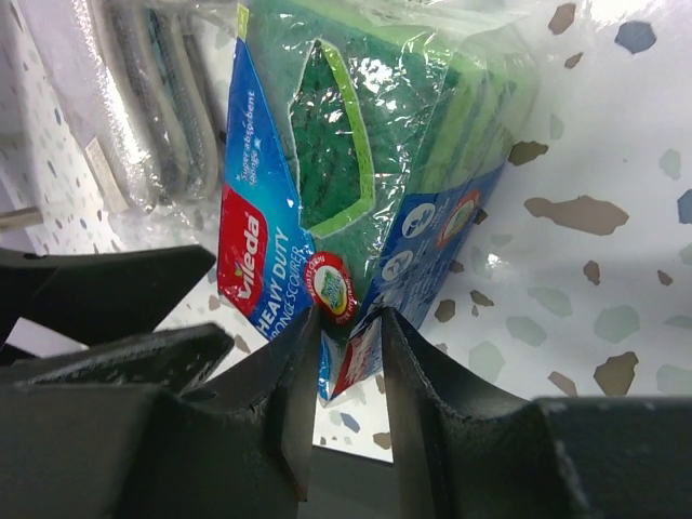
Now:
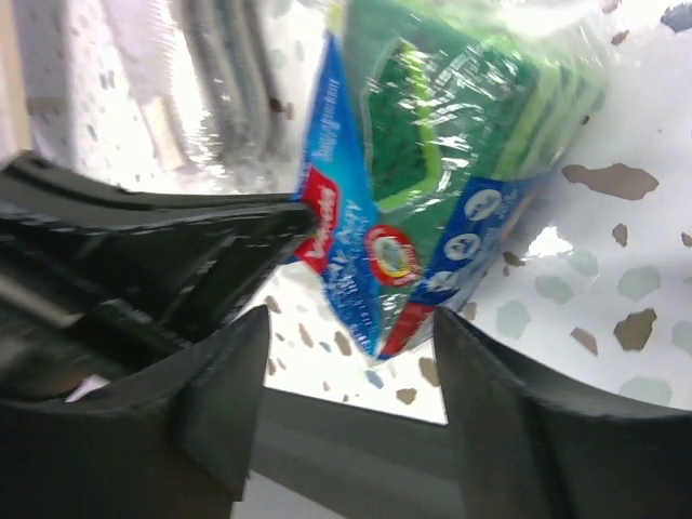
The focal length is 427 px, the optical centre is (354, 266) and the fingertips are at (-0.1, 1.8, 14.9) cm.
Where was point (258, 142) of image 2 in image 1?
[207, 179]
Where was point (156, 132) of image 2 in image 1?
[100, 174]
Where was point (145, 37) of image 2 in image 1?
[78, 76]
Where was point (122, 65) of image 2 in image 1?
[60, 106]
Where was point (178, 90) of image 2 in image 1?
[115, 131]
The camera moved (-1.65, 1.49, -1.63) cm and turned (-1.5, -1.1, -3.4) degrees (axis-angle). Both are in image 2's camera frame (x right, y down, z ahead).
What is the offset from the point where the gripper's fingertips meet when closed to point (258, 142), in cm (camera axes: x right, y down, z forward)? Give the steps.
In image 1: (207, 179)
Lens distortion: small
Without the rotation = (207, 179) rotated by (1.5, 1.1, 3.4) degrees = (221, 160)
Parallax in x = 221 − 258 = -37 px
Pixels from centre = 221 − 354 = -133 px
Depth = (focal length × move right − pixels from centre × move ahead) / parallax = (427 × (-1.65) − (-133) × (-1.63)) / (-37) = (-704.55 − 216.79) / (-37) = -921.34 / (-37) = 24.9 cm
Right of the camera = (x − centre x) × depth / focal length = (258 − 354) × 24.9 / 427 = -5.6 cm
Down from the camera = (y − centre y) × depth / focal length = (142 − 266) × 24.9 / 427 = -7.2 cm
From the fingertips = (right, down, depth) − fingertips = (-5.6, -7.2, 24.9) − (-0.1, 1.8, 14.9) = (-5.5, -9.0, 10.0) cm
If I closed now, would that point be between the fingertips? no
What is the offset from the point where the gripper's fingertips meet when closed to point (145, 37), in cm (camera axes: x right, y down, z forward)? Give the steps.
In image 1: (78, 76)
Lens distortion: small
Without the rotation = (78, 76) rotated by (1.5, 1.1, 3.4) degrees = (98, 49)
Parallax in x = 98 − 145 = -47 px
Pixels from centre = 98 − 354 = -256 px
Depth = (focal length × move right − pixels from centre × move ahead) / parallax = (427 × (-1.65) − (-256) × (-1.63)) / (-47) = (-704.55 − 417.28) / (-47) = -1121.83 / (-47) = 23.9 cm
Right of the camera ≈ -11.8 cm
Down from the camera ≈ -13.1 cm
From the fingertips = (right, down, depth) − fingertips = (-11.8, -13.1, 23.9) − (-0.1, 1.8, 14.9) = (-11.7, -14.9, 9.0) cm
If I closed now, would that point be between the fingertips? no
